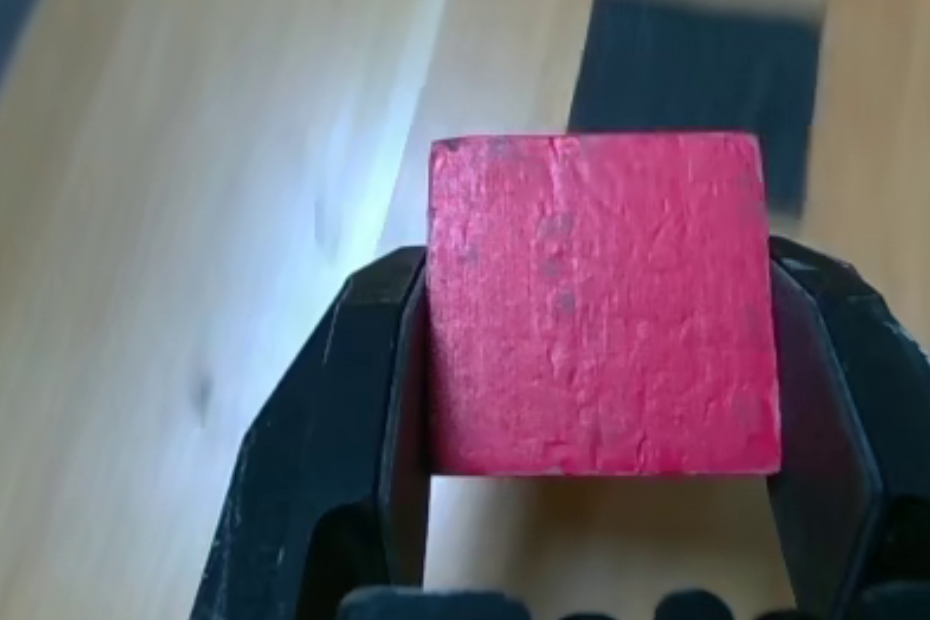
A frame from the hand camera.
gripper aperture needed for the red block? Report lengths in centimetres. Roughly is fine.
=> 4
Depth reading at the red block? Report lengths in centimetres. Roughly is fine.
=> 11
